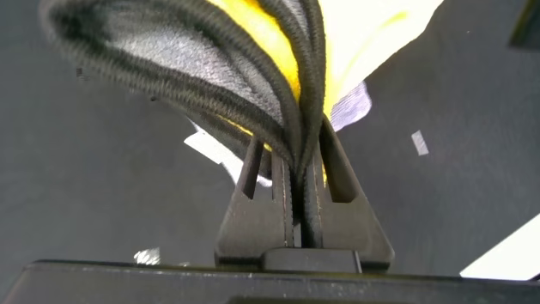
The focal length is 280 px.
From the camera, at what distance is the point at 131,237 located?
10.61 inches

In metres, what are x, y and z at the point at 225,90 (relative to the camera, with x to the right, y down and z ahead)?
(-0.015, -0.020, 0.091)

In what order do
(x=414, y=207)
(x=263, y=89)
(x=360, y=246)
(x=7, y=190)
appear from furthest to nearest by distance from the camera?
(x=414, y=207) → (x=7, y=190) → (x=263, y=89) → (x=360, y=246)

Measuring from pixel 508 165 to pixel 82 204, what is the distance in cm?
48.4

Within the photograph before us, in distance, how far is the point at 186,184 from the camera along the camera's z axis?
27.9 centimetres

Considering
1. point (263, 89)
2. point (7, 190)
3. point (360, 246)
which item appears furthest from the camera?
point (7, 190)

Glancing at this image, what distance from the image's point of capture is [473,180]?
335mm

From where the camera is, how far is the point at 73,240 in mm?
261

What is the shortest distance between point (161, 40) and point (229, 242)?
65 millimetres

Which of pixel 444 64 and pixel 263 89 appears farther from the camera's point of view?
pixel 444 64

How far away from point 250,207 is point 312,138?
0.105 feet

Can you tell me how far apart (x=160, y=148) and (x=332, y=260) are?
0.809 feet

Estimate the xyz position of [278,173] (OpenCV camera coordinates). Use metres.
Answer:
(0.003, 0.007, 0.090)

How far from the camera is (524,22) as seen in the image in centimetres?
35.4

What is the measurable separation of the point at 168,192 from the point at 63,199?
0.098m

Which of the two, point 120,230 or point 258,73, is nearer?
point 258,73

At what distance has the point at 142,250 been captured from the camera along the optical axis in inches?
10.66

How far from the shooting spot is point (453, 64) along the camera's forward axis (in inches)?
13.17

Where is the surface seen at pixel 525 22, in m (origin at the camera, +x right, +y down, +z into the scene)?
(0.322, -0.163, 0.354)

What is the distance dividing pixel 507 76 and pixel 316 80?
1.262 feet

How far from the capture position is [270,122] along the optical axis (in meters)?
0.094

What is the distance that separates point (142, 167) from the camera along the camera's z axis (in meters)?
0.273

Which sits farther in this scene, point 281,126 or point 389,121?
point 389,121
